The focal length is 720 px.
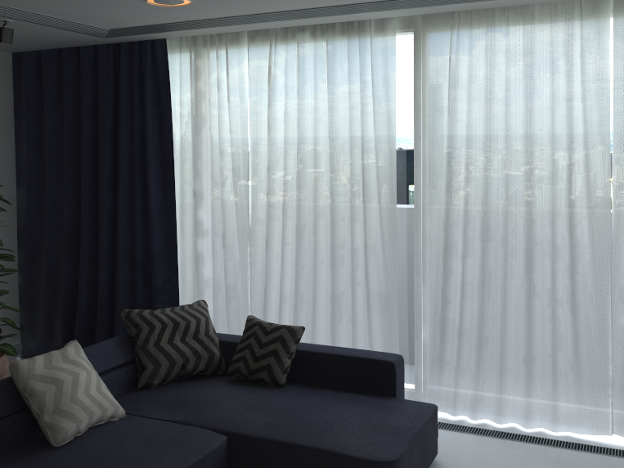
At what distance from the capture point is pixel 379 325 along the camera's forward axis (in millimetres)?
4915

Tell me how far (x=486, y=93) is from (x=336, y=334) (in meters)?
1.89

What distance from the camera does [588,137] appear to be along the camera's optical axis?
4.19 meters

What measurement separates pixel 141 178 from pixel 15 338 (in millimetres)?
1873

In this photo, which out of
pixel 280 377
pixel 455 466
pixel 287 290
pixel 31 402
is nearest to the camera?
pixel 31 402

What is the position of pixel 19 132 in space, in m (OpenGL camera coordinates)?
(-2.46, 0.85, -5.97)

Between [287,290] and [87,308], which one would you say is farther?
[87,308]

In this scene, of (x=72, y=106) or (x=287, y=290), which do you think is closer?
(x=287, y=290)

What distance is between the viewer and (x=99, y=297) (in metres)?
5.72

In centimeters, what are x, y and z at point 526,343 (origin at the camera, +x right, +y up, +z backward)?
(129, -65, -445)

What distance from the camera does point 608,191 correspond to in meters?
4.18

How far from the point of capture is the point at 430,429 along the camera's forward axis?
154 inches

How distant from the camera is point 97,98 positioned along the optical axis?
5651 mm

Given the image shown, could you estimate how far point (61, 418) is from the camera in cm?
348

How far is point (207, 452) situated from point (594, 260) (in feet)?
7.98

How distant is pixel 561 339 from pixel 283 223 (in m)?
1.96

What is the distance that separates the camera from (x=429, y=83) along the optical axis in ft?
14.9

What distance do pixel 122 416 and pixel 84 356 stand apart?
37 cm

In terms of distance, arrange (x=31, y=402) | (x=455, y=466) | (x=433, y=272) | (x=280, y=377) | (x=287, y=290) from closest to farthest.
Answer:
1. (x=31, y=402)
2. (x=455, y=466)
3. (x=280, y=377)
4. (x=433, y=272)
5. (x=287, y=290)

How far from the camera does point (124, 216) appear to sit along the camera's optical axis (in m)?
5.58

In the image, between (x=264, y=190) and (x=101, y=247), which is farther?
(x=101, y=247)

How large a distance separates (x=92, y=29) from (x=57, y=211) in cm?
173

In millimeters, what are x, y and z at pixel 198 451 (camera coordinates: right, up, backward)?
(-535, -1014, -3465)
